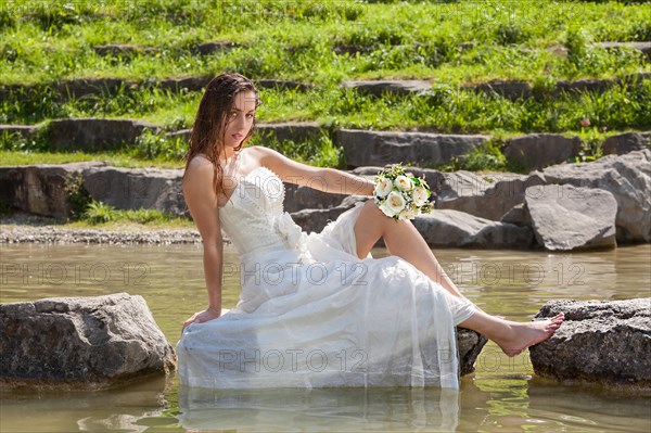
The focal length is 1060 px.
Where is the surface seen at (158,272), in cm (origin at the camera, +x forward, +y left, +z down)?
(1020, 160, 54)

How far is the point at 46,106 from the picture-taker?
1694 centimetres

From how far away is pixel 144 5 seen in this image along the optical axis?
20.3 meters

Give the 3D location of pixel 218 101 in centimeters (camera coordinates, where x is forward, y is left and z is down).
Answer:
(585, 59, -63)

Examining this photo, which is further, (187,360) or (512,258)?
(512,258)

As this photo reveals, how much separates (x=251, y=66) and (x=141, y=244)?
5.60m

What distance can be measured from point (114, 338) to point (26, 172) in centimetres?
915

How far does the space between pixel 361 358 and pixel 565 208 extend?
22.1 ft

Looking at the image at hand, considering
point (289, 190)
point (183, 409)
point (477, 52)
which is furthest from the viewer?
point (477, 52)

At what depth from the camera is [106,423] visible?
502 centimetres

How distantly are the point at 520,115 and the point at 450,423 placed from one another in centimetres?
1041

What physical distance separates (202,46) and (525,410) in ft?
45.9

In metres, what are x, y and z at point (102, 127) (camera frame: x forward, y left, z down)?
(15.88, 3.33, -1.33)

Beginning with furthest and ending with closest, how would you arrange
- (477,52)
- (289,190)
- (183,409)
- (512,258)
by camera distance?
1. (477,52)
2. (289,190)
3. (512,258)
4. (183,409)

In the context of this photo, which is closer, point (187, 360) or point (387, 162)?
point (187, 360)

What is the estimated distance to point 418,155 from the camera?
45.9ft

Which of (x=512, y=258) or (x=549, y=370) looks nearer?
(x=549, y=370)

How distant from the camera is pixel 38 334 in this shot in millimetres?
5652

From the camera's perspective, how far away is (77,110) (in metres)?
16.9

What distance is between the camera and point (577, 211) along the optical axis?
11789mm

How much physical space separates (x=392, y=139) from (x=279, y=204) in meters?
8.21

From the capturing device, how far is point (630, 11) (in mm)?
18250

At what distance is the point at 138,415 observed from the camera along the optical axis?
5199 millimetres
